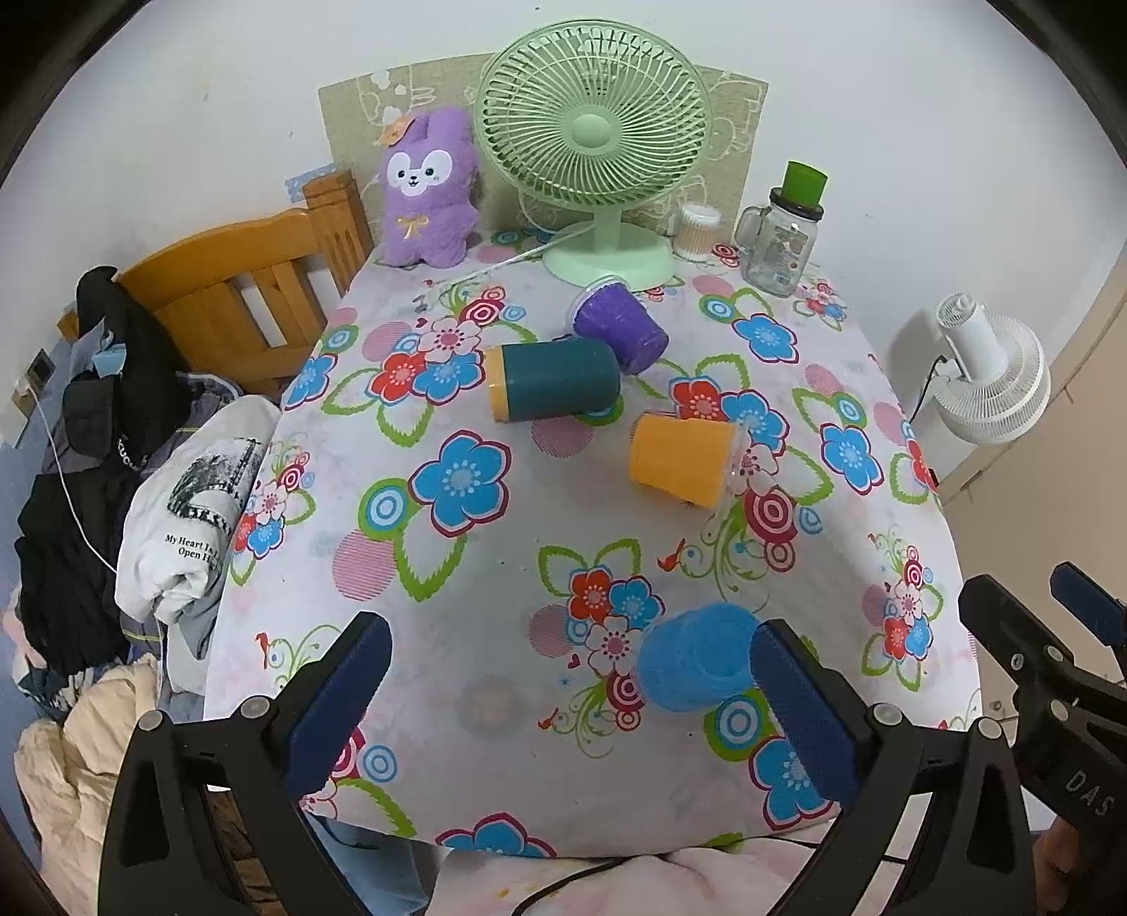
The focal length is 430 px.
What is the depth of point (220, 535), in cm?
41.4
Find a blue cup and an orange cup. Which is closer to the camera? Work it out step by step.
Blue cup: pixel (694, 659), depth ≈ 20.8 cm
Orange cup: pixel (690, 459), depth ≈ 29.7 cm
Depths: 20.8 < 29.7
Closer: blue cup
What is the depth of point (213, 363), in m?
0.677
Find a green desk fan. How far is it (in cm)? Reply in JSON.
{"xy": [635, 122], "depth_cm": 26.6}
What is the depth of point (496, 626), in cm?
29.1
